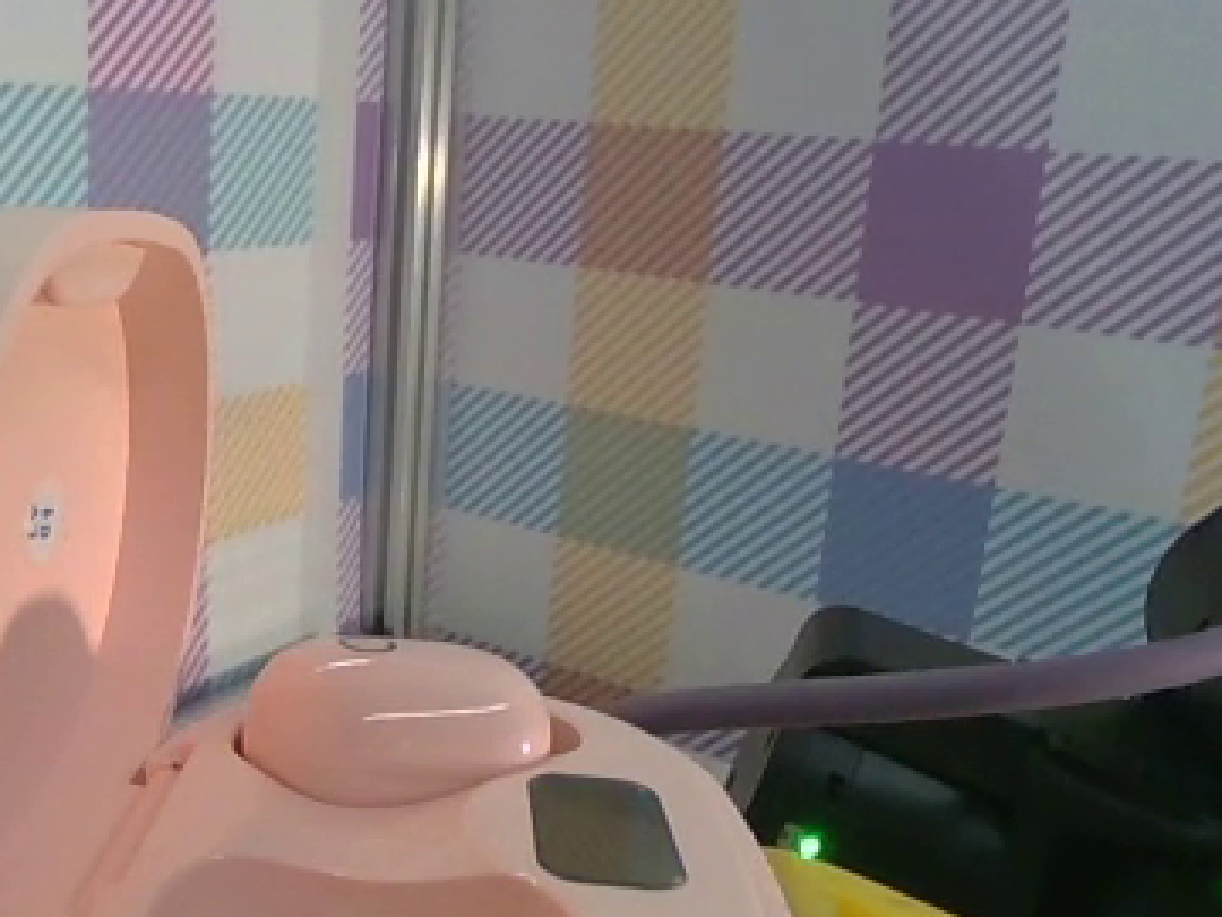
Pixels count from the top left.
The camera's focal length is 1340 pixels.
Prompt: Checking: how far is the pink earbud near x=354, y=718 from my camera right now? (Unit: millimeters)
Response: 86 mm.

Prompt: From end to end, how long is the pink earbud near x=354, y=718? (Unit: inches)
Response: 0.8 in.

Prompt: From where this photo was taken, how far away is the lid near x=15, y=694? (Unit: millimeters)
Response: 83 mm.

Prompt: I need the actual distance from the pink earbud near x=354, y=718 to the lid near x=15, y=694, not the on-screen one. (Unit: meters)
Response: 0.021 m.

